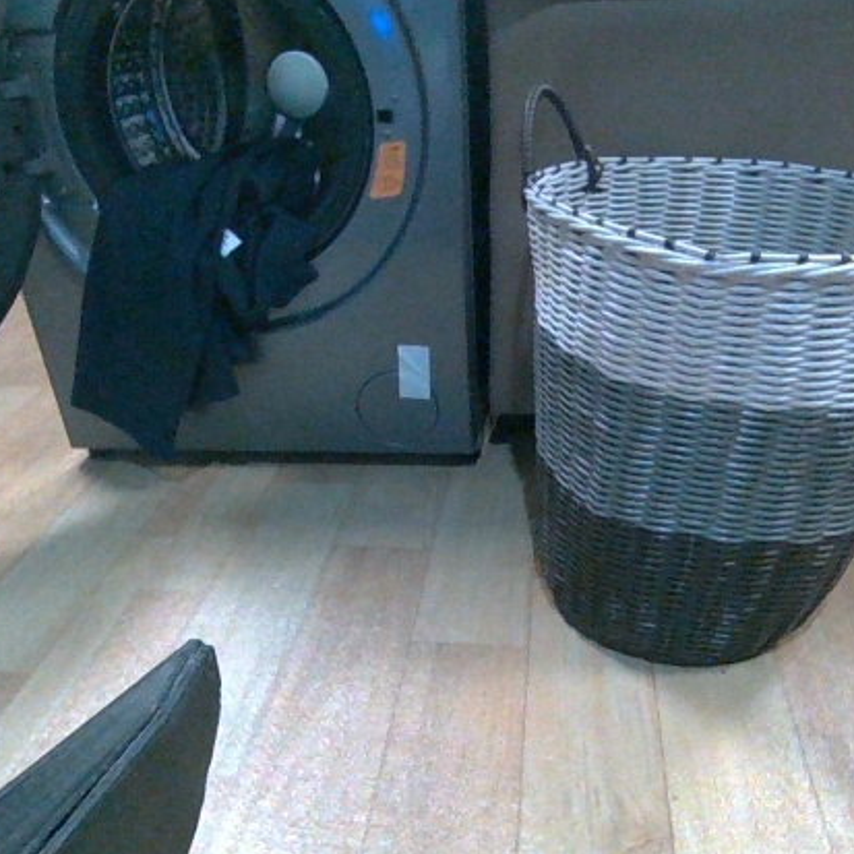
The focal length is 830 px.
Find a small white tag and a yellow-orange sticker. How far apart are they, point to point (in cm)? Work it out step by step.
Small white tag: at (412, 356), depth ≈ 107.0 cm
Yellow-orange sticker: at (389, 178), depth ≈ 95.4 cm
Gap across the image ≈ 19.2 cm
Depth gap = 107.0 − 95.4 = 11.6 cm
Total distance = √(gap across the image² + depth gap²) = √(19.2² + 11.6²) = 22.4 cm
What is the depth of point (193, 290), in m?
0.99
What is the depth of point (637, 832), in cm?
66.6
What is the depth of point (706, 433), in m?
0.69
